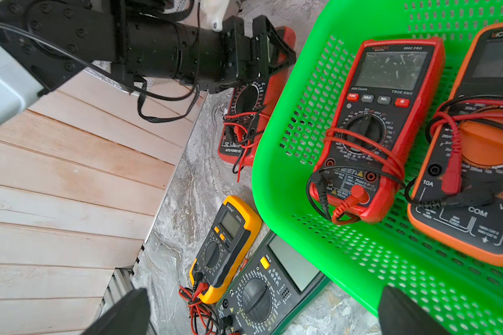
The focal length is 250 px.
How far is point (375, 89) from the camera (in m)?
0.246
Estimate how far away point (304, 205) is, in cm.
26.3
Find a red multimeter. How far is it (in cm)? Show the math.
Pixel: (396, 72)
Opposite edges: (344, 211), (408, 39)
Span in pixels = √((408 - 344)² + (211 - 39)²) = 184 px
Actual span ≈ 17.1 cm
Depth = focal length × actual span / span in pixels = 250 × 17.1 / 184 = 23.2 cm
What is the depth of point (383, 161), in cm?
21.4
